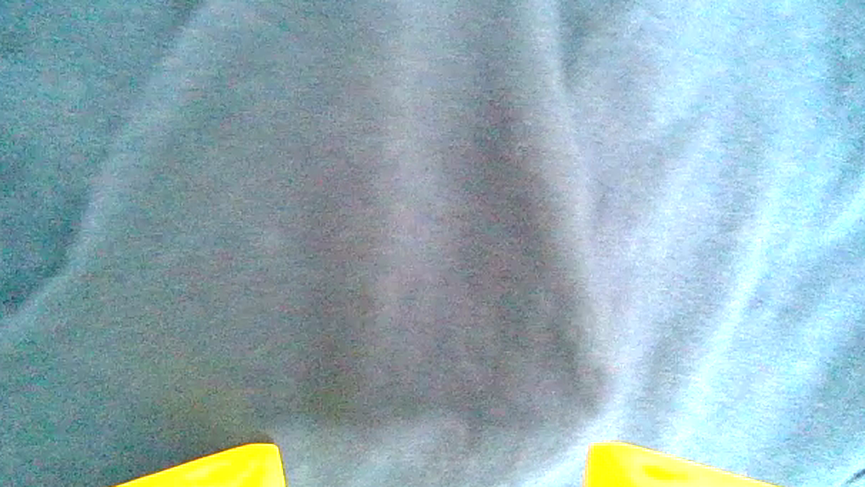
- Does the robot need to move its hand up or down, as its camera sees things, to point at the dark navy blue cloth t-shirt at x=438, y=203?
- Up
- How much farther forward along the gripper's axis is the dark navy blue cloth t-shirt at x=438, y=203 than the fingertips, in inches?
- 0.8 inches
